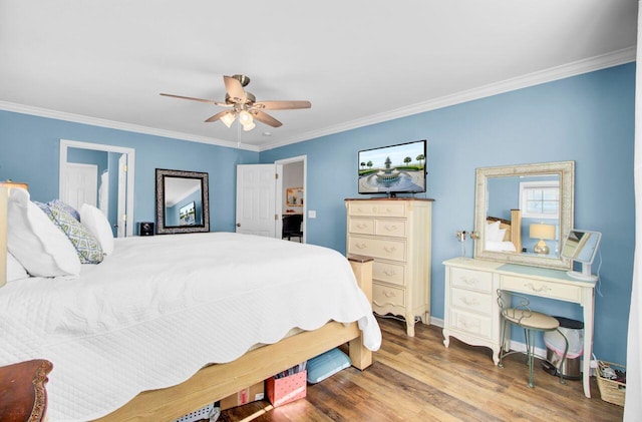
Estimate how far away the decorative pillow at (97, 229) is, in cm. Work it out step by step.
Edges: (83, 204), (113, 249)
Actual size: about 35.2 cm
Size in the image = sqrt((113 - 83)^2 + (249 - 204)^2) = 54 px
Focal length: about 300 px
Distance from the camera = focal length * actual size / size in the image = 300 * 35.2 / 54 = 195.6 cm
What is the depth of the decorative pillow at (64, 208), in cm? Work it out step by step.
Edges: (48, 201), (80, 218)
Actual size: about 22.9 cm
Size in the image = sqrt((80 - 48)^2 + (218 - 201)^2) = 36 px
Distance from the camera = focal length * actual size / size in the image = 300 * 22.9 / 36 = 190.8 cm
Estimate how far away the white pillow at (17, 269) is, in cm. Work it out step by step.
Edges: (8, 252), (8, 281)
Actual size: about 12.2 cm
Size in the image = 281 - 252 = 29 px
Distance from the camera = focal length * actual size / size in the image = 300 * 12.2 / 29 = 126.2 cm
